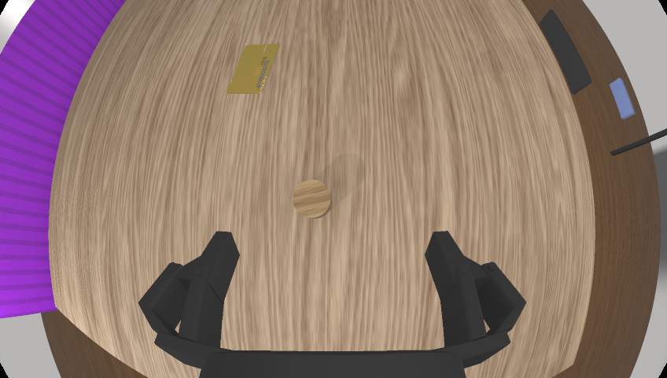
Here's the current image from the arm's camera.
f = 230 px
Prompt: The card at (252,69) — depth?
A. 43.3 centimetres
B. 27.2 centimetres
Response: B. 27.2 centimetres

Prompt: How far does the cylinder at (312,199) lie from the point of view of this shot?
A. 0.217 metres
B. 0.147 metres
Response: A. 0.217 metres

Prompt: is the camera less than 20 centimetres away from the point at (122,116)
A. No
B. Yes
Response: A. No

